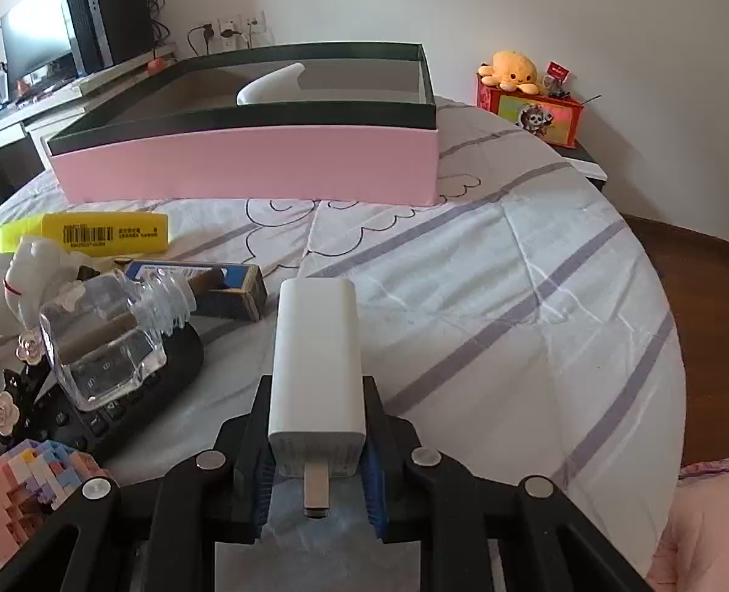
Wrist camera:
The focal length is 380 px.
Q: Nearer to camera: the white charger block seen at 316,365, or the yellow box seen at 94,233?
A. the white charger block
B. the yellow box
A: A
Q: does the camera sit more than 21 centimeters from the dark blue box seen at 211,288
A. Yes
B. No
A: B
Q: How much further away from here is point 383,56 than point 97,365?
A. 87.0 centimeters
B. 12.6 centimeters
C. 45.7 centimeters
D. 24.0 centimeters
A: D
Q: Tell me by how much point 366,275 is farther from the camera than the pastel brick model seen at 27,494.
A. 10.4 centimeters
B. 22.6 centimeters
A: A
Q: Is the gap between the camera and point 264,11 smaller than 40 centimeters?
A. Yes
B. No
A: B
